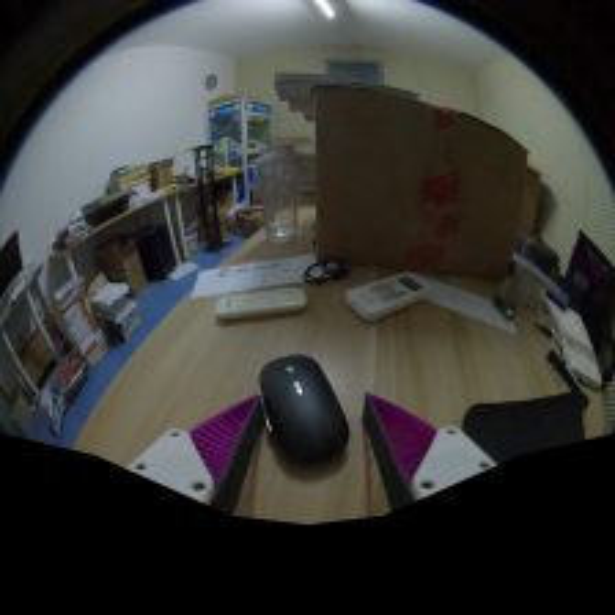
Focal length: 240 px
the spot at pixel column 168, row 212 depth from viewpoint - 1.79 m
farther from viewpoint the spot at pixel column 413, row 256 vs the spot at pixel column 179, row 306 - the spot at pixel column 413, row 256
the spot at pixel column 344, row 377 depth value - 0.22 m
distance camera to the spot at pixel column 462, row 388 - 0.20 m
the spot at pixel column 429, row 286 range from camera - 0.32 m
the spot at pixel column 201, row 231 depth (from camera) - 2.48 m
